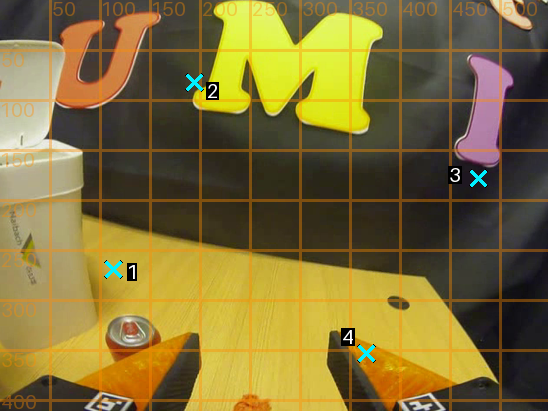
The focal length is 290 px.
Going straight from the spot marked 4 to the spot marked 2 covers 23.9 in.
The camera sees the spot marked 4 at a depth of 4.5 in.
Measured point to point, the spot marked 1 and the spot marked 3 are 34.1 in apart.
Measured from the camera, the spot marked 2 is 20.8 in away.
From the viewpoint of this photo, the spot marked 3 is 21.9 in away.
